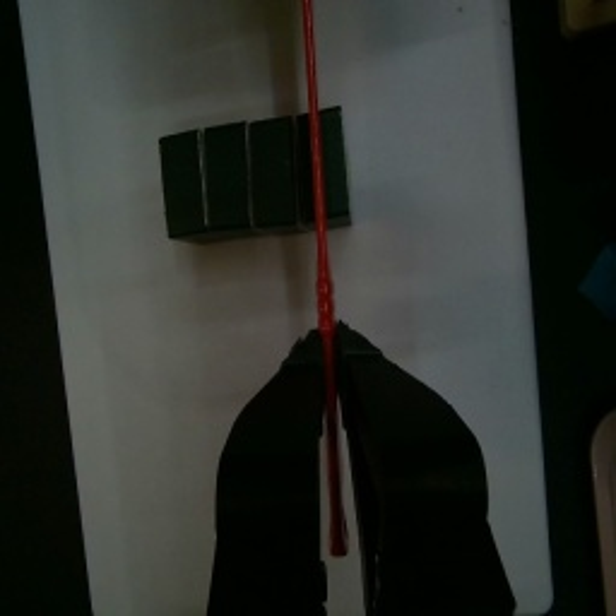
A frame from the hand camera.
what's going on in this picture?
a dark gripper is holding a thin red stick above a white surface, with a row of four dark green blocks on it.

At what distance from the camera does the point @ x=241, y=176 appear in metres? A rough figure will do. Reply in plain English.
The distance from the camera to the point @ x=241, y=176 is 0.17 m.

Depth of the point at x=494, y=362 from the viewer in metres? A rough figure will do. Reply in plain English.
The camera sees the point at x=494, y=362 at a depth of 0.20 m.

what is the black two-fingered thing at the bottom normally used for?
it's a gripper, used for grabbing and holding objects.

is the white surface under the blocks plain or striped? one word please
plain

